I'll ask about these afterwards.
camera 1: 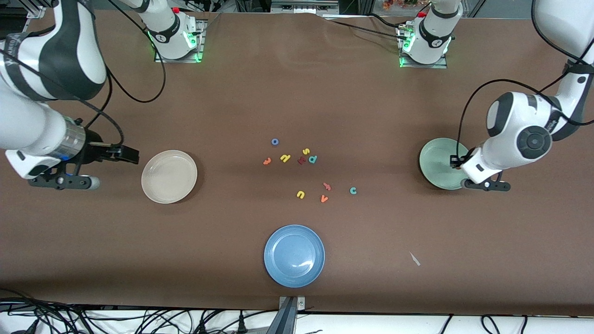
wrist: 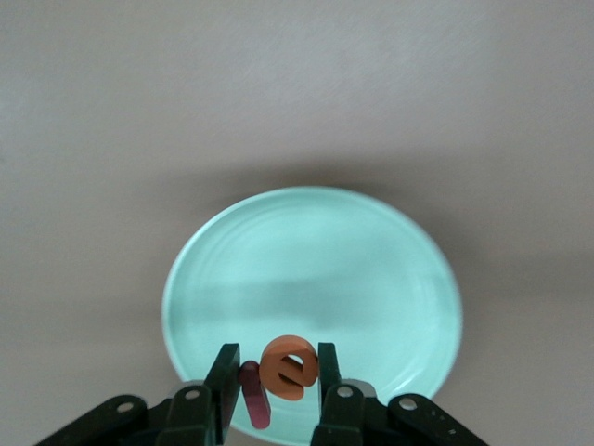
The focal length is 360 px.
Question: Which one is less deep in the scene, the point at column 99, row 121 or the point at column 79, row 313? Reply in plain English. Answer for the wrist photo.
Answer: Out of the point at column 99, row 121 and the point at column 79, row 313, closest to the camera is the point at column 99, row 121.

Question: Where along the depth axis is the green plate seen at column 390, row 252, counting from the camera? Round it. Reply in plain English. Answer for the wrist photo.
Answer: The green plate seen at column 390, row 252 appears at a camera distance of 24 cm.

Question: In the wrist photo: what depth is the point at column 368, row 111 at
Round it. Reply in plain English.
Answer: In camera coordinates, the point at column 368, row 111 has a depth of 22 cm.

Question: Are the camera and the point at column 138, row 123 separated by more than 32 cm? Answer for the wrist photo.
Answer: no

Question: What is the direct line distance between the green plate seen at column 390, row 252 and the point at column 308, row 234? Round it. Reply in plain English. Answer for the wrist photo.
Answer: From the green plate seen at column 390, row 252 to the point at column 308, row 234 it is 6 cm.

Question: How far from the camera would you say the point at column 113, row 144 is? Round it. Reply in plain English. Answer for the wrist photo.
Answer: As far as I can tell, the point at column 113, row 144 is 24 cm from the camera.

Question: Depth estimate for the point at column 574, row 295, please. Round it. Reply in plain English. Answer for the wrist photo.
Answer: The point at column 574, row 295 appears at a camera distance of 25 cm.

